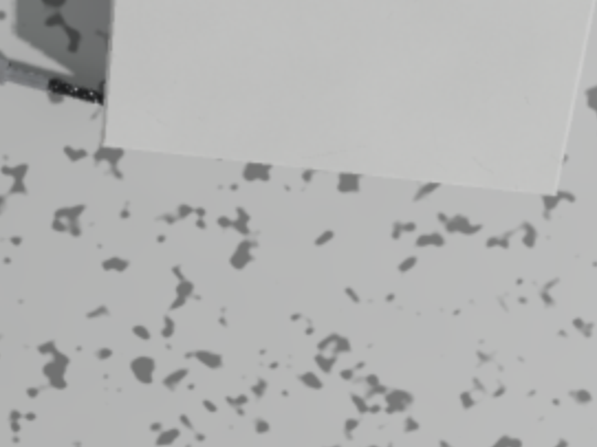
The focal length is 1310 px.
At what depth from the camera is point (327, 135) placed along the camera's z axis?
0.788 feet

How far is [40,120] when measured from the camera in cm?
26.5

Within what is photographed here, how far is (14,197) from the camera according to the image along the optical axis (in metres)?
0.27

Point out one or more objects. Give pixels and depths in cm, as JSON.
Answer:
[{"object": "bolt", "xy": [40, 82], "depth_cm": 25.7}, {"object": "block", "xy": [342, 49], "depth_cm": 23.3}]

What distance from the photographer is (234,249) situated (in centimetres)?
27.7

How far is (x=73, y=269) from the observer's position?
0.28 m

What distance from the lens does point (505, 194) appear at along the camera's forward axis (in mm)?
271

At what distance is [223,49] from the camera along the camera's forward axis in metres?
0.23

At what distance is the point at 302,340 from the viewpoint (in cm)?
28.6
